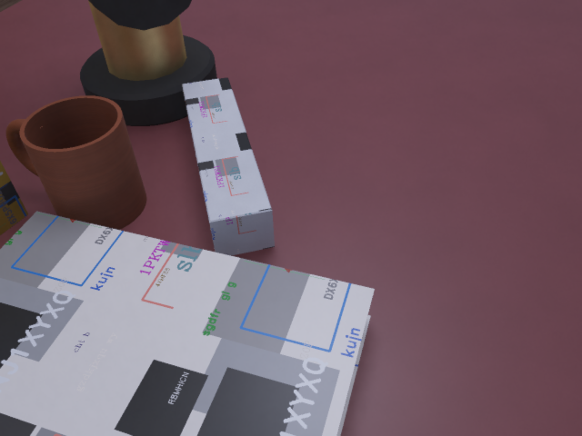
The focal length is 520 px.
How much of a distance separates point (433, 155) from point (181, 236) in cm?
22.4

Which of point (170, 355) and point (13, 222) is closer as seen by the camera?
point (170, 355)

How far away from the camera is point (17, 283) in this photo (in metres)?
0.322

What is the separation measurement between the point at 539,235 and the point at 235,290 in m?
0.227

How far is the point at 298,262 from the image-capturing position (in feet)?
1.204

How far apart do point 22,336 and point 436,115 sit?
1.274 ft

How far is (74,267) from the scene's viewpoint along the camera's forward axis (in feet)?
1.085

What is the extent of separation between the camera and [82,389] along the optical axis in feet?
0.888

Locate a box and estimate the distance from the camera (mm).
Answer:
[227,170], 382 mm

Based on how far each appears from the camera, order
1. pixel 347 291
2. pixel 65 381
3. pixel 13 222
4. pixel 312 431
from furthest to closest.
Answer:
pixel 13 222 → pixel 347 291 → pixel 65 381 → pixel 312 431

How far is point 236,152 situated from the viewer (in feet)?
1.304

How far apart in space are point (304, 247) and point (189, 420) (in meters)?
0.155

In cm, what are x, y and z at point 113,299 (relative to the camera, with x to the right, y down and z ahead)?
(-10.7, 4.9, 31.2)

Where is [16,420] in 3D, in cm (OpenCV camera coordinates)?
(-13.7, 10.1, 26.0)

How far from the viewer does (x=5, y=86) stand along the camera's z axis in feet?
1.812

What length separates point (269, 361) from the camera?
0.280m

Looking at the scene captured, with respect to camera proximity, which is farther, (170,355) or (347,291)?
(347,291)

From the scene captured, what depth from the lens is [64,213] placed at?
37.9 centimetres
